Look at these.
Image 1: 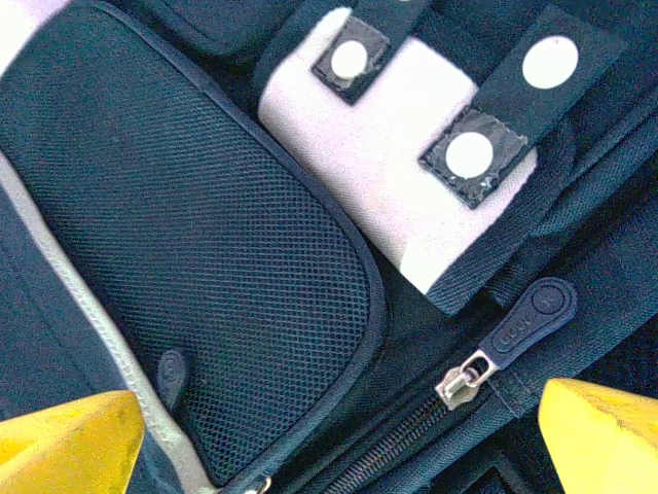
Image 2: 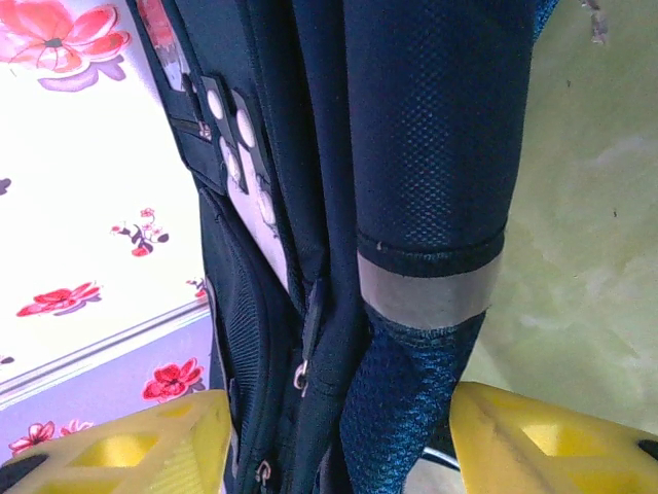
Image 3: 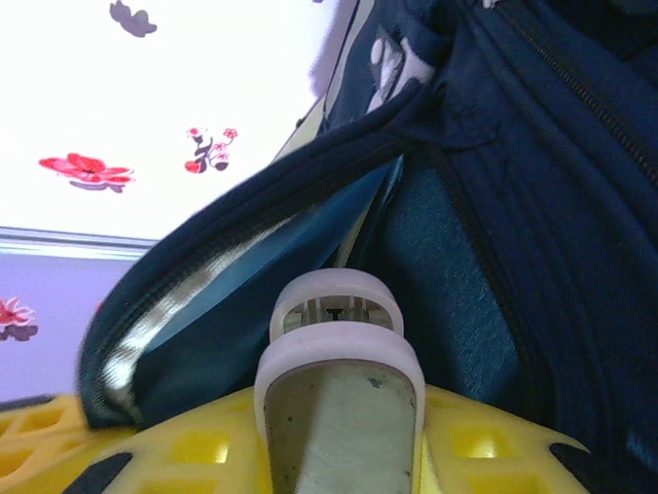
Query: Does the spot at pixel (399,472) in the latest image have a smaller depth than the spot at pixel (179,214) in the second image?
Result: yes
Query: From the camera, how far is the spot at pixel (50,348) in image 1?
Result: around 17.5 cm
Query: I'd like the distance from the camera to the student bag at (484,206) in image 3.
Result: around 10.8 cm
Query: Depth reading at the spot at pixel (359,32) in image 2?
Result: around 6.3 cm
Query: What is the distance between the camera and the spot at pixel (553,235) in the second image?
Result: around 13.2 cm
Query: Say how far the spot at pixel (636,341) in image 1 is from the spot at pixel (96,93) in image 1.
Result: around 23.2 cm
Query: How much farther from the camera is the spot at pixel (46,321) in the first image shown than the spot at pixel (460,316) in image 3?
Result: 5.7 cm
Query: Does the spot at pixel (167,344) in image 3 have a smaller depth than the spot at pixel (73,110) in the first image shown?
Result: yes
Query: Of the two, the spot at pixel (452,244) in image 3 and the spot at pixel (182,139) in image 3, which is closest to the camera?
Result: the spot at pixel (452,244) in image 3
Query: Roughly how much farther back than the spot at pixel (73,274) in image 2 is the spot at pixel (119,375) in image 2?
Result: around 19.9 cm
